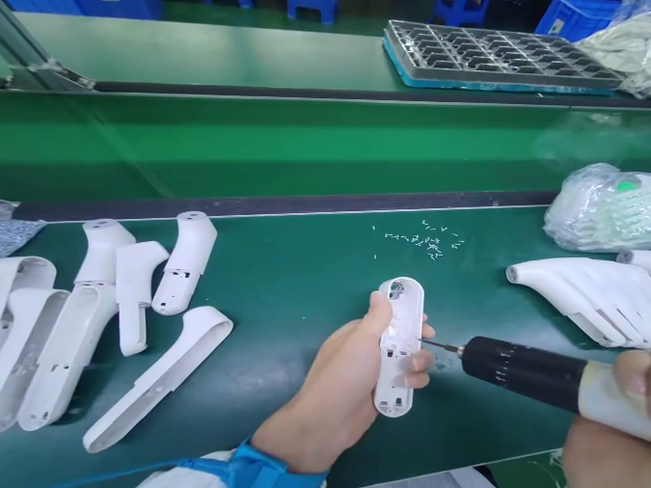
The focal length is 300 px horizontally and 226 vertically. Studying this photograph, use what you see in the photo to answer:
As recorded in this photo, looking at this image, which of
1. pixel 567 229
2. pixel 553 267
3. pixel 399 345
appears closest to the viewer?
pixel 399 345

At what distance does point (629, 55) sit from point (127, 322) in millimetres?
1085

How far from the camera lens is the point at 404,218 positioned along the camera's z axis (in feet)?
1.27

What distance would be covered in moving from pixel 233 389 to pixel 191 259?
0.17 m

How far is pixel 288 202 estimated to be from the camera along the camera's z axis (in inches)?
15.79

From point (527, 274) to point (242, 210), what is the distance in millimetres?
357

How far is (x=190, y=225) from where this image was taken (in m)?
0.35

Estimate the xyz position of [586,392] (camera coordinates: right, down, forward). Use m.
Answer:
(0.123, 0.092, 0.120)

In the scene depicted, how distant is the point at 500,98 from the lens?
62.9 centimetres

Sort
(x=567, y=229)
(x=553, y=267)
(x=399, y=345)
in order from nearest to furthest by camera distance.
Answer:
1. (x=399, y=345)
2. (x=553, y=267)
3. (x=567, y=229)

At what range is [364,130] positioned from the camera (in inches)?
36.81

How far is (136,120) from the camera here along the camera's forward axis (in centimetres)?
66.8

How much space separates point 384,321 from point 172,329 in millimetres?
212

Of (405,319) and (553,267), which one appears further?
(553,267)

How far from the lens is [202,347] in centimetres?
28.4

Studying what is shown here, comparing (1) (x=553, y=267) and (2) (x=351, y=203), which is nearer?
(1) (x=553, y=267)

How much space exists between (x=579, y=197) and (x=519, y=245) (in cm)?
10.6

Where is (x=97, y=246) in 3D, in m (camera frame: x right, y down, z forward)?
(-0.225, 0.005, 0.341)

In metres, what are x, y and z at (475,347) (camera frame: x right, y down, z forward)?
(0.097, 0.087, 0.177)

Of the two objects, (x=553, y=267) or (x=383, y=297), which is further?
(x=553, y=267)

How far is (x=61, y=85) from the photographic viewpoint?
1.774 feet

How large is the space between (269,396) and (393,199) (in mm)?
325

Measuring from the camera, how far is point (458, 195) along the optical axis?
413 millimetres
